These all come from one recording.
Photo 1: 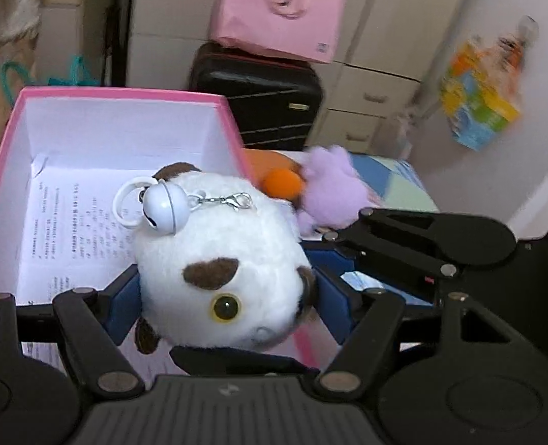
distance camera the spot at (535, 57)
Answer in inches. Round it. 31 inches
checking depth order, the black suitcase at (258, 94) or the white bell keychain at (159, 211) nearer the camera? the white bell keychain
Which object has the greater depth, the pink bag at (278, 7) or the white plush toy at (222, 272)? the pink bag
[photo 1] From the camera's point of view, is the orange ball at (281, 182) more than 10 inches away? yes
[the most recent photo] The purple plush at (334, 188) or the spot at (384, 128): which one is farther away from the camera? the spot at (384, 128)
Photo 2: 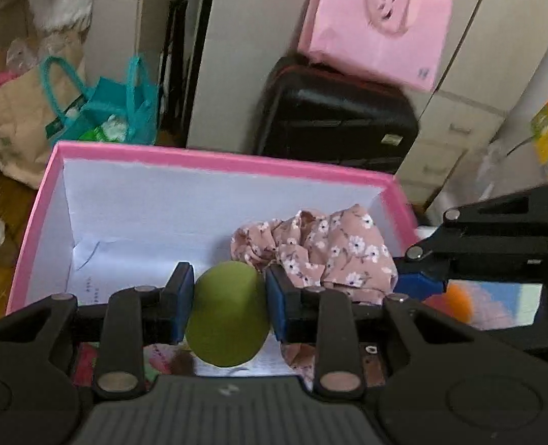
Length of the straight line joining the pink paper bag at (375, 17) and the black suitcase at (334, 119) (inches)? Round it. 10 inches
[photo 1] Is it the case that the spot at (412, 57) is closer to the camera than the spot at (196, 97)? no
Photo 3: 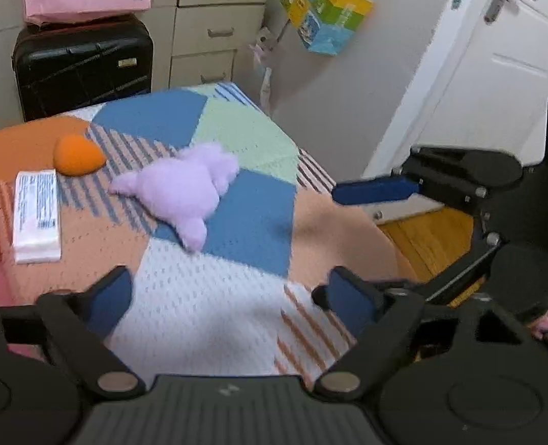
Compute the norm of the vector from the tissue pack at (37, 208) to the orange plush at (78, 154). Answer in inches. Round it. 3 inches
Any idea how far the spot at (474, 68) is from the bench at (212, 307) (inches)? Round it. 37 inches
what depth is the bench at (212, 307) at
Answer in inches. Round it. 12 inches
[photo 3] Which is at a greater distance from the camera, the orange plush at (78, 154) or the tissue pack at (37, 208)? the orange plush
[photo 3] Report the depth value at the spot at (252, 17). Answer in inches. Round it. 46 inches
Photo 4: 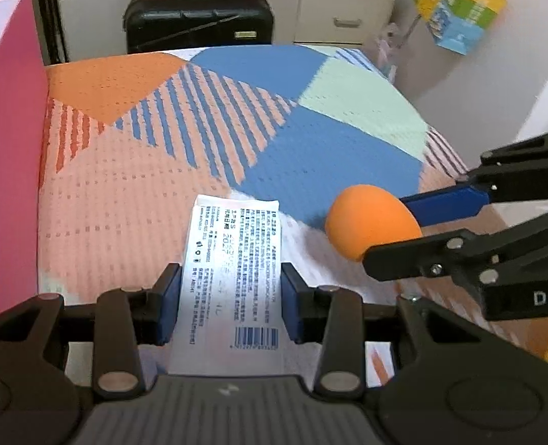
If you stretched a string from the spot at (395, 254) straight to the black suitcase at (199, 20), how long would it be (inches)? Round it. 30 inches
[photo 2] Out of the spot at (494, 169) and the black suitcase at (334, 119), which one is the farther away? the spot at (494, 169)
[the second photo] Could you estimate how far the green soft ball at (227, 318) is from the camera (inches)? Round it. 5 inches
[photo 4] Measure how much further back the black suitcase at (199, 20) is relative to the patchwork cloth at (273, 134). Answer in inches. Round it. 18 inches
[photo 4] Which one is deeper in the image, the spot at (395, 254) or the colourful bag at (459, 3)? the colourful bag at (459, 3)
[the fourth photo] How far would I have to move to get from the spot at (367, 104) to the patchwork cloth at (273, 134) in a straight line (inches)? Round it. 5 inches
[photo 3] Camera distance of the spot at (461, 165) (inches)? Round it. 9 inches
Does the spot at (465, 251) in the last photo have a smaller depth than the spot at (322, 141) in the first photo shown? yes
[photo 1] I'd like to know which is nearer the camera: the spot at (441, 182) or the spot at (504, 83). the spot at (504, 83)
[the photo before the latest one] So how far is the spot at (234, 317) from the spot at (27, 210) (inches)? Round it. 8 inches
